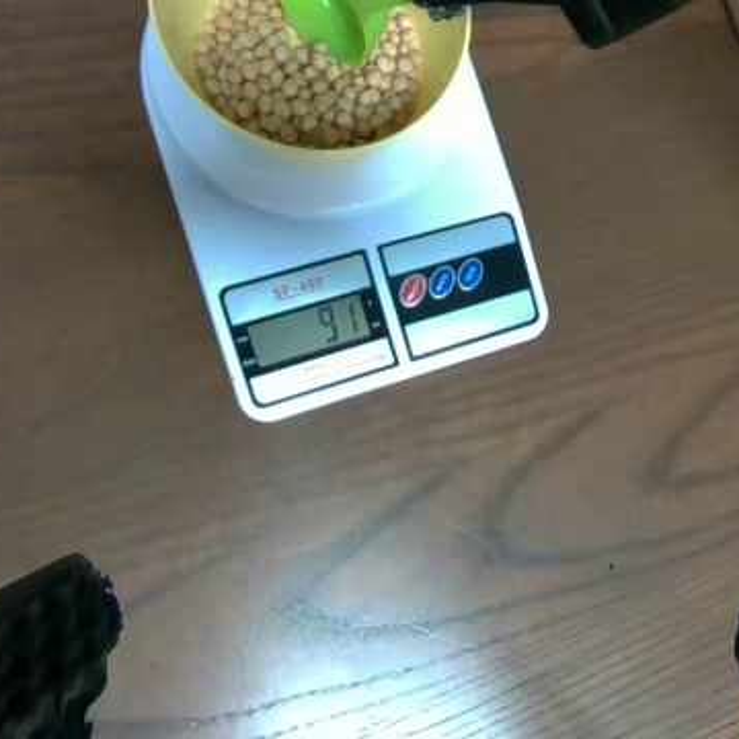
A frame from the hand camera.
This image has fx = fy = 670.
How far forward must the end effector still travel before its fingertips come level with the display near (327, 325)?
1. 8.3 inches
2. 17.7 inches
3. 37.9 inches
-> 1. 8.3 inches
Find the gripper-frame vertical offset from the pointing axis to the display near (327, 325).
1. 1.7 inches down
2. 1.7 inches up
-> 1. 1.7 inches down
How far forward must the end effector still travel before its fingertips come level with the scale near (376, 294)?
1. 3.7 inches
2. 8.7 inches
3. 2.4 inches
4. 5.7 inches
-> 2. 8.7 inches
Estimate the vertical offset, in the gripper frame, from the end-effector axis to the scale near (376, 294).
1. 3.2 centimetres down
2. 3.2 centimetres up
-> 1. 3.2 centimetres down
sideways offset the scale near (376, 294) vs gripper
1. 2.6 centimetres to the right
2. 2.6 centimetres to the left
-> 2. 2.6 centimetres to the left
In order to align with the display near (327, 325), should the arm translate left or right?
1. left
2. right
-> 1. left
